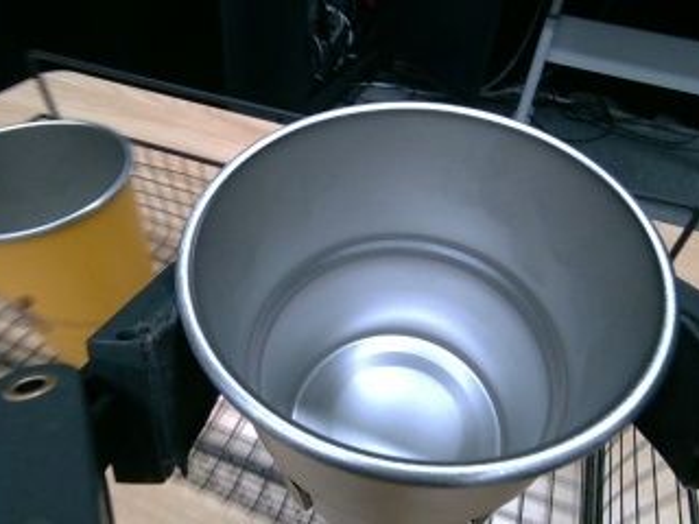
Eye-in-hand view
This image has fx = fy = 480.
Looking through the camera, the steel cup located at (427, 304) is about 12.4 centimetres away.
Between point (689, 145) and point (400, 254), the one more in the foreground is point (400, 254).
Point (416, 68) is at a depth of 180.4 centimetres.
